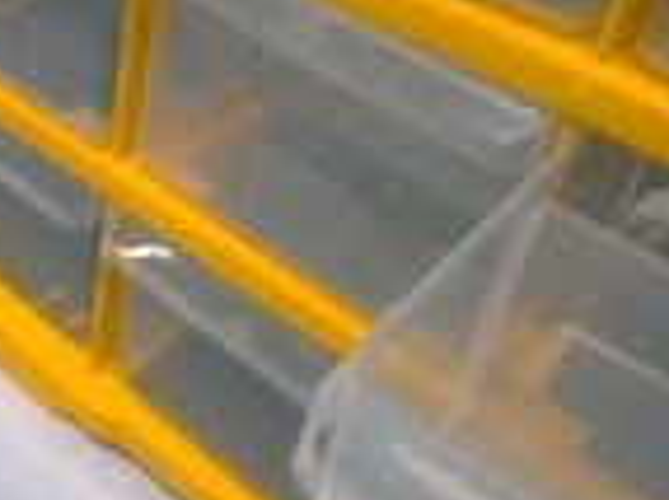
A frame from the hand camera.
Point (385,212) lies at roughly 26 centimeters from the camera.
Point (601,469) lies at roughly 25 centimeters from the camera.
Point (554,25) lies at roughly 21 centimeters from the camera.
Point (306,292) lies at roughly 28 centimeters from the camera.
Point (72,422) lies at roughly 38 centimeters from the camera.
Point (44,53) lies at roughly 31 centimeters from the camera.
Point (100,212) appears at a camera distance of 32 centimeters.
